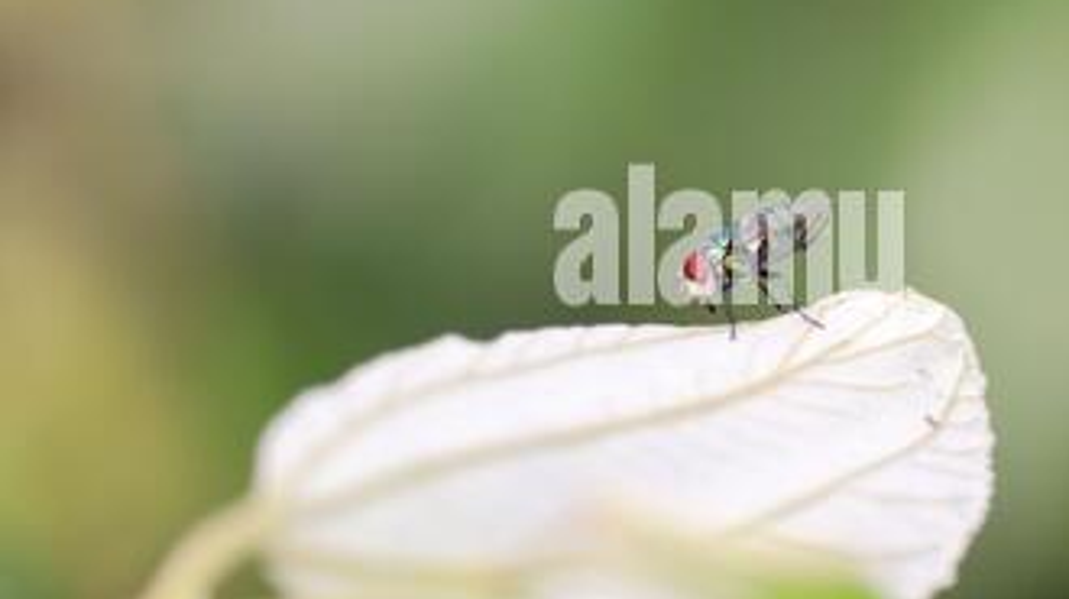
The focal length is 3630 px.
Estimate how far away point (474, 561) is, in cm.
21.9
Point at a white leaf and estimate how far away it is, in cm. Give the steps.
Pixel: (646, 448)
Edge pixels: (270, 545), (989, 435)
Apparent size = √((989 − 270)² + (545 − 435)²) = 727 px
Physical size ≈ 4.6 cm
Depth = focal length × physical size / apparent size = 3630 × 4.6 / 727 = 23.0 cm
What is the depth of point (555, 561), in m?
0.21
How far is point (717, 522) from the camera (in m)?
0.23
